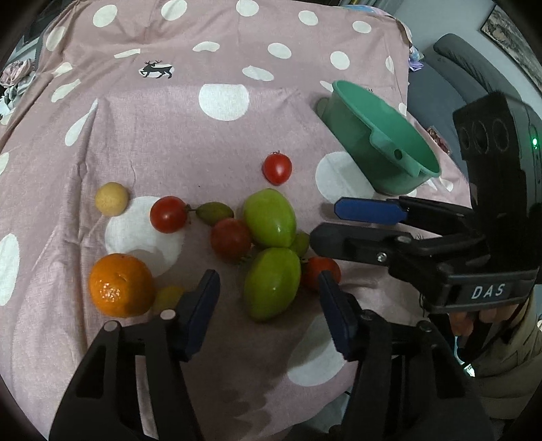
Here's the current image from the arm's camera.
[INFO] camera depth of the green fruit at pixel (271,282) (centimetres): 12
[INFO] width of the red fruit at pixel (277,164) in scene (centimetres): 3
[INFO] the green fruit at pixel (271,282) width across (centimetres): 3
